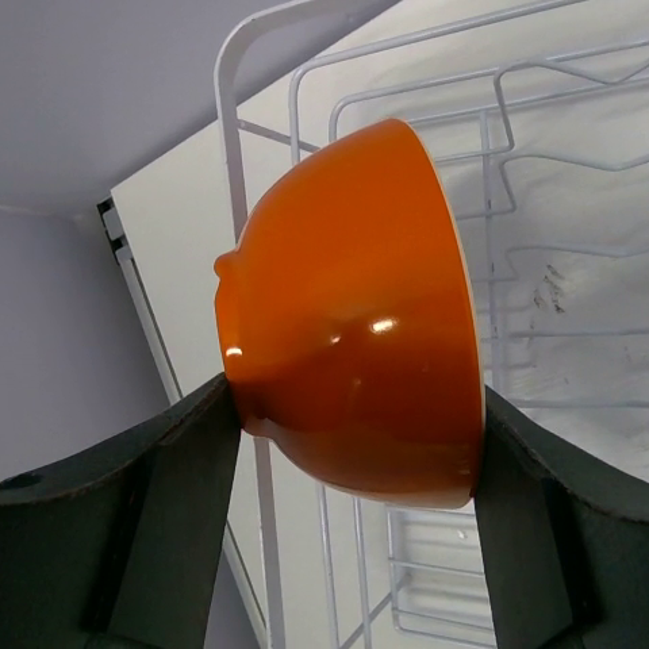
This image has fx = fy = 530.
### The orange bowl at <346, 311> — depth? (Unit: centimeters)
11.0 centimeters

